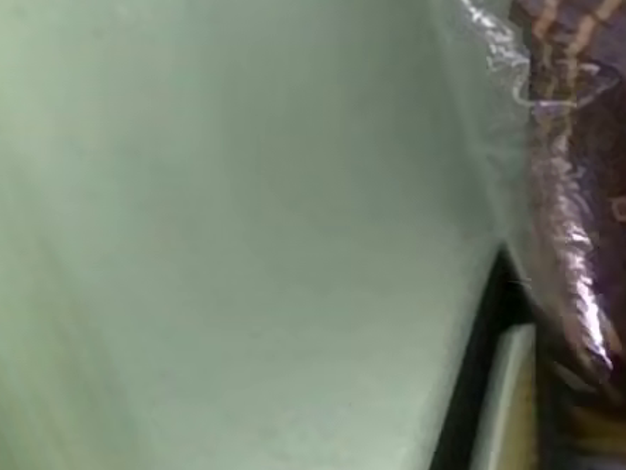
<question>Find the real distance, not the image one, between the tray at (51, 196) and the surface at (363, 131).
A) 7 centimeters
B) 4 centimeters</question>
<answer>B) 4 centimeters</answer>
<question>what is distance of the tray at (51, 196) to the camera
A) 7 centimeters
B) 4 centimeters
C) 11 centimeters</question>
<answer>C) 11 centimeters</answer>
<question>Distance between the surface at (440, 326) and the surface at (40, 414) please
A) 21 centimeters
B) 3 centimeters
C) 11 centimeters
D) 6 centimeters</question>
<answer>D) 6 centimeters</answer>
<question>please estimate depth for the surface at (253, 314)
A) 34 centimeters
B) 20 centimeters
C) 12 centimeters</question>
<answer>C) 12 centimeters</answer>
<question>what is distance of the surface at (363, 131) to the camera
A) 2 centimeters
B) 5 centimeters
C) 10 centimeters</question>
<answer>C) 10 centimeters</answer>
<question>how far is it the surface at (587, 278) to the surface at (65, 64)
A) 6 centimeters
B) 9 centimeters
C) 4 centimeters
D) 15 centimeters</question>
<answer>A) 6 centimeters</answer>
<question>So how far away from us is the surface at (544, 148) in this picture?
A) 8 centimeters
B) 5 centimeters</question>
<answer>A) 8 centimeters</answer>
